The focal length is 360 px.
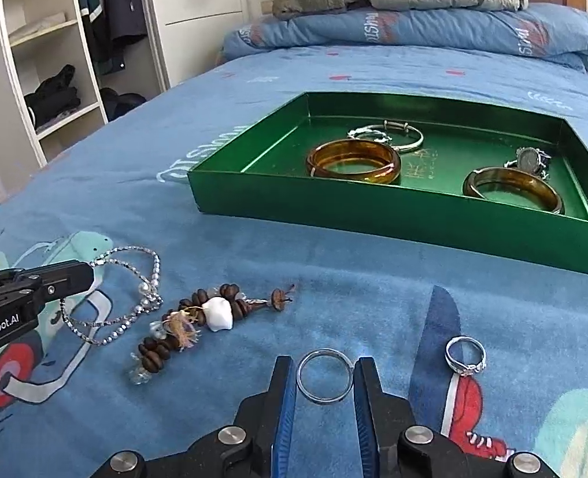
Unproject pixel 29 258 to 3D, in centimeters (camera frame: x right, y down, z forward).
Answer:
(-27.5, 1.2, 29.4)

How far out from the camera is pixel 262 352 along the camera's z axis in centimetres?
16.1

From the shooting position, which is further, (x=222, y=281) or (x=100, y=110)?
(x=100, y=110)

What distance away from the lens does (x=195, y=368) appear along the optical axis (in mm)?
162

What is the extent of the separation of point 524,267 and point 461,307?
2.10 inches

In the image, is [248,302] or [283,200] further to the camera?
[283,200]

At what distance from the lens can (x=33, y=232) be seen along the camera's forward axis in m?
0.342

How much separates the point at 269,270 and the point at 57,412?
0.155 metres

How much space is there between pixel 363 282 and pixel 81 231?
271mm

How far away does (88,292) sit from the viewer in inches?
9.01

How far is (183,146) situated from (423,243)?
33.2cm

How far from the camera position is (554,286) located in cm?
15.4

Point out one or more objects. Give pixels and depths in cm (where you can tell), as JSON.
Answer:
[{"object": "necklace", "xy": [147, 294]}, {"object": "thin silver ring", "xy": [324, 352]}, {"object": "white stone", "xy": [219, 314], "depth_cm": 17.6}, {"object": "silver bangle", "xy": [386, 134]}, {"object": "watch", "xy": [528, 160], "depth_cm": 24.6}, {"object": "green tray", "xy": [403, 221], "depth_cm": 19.9}]

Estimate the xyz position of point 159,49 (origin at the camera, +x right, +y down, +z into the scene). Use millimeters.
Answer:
(-611, -857, 1359)

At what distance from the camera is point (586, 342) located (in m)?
0.123

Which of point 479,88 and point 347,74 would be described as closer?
point 479,88

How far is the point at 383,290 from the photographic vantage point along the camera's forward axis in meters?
0.174

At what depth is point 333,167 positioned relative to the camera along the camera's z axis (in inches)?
11.28
